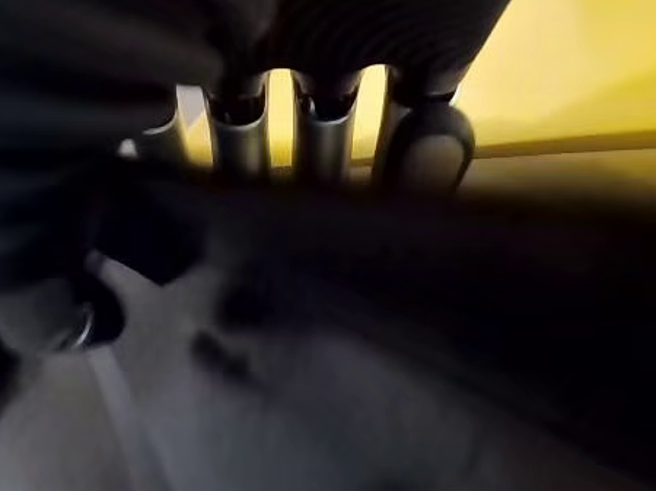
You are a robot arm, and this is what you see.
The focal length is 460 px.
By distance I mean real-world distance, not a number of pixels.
1. Judging from the image, how far is pixel (x=424, y=223) from pixel (x=442, y=378)? No need to be exact.
About 32 mm.
2. What's the z-distance of pixel (x=442, y=378) from the camera? No need to be exact.
About 95 mm.
3. closer to camera: pixel (x=110, y=391) or pixel (x=424, y=223)?
Pixel (x=424, y=223).
4. is pixel (x=124, y=490) nearer to camera compared to pixel (x=398, y=235)
No.
5. What distance separates pixel (x=314, y=79) from the camera? No need to be exact.
About 90 mm.
6. How far does pixel (x=314, y=79) sit from pixel (x=110, y=391)? No need to be exact.
About 113 mm.
7. If you stretched a string from pixel (x=398, y=235) straight to pixel (x=124, y=490), how long would it be? No need to be exact.
About 107 mm.
8. Find the depth of pixel (x=388, y=418). No need to be exact.
About 96 mm.
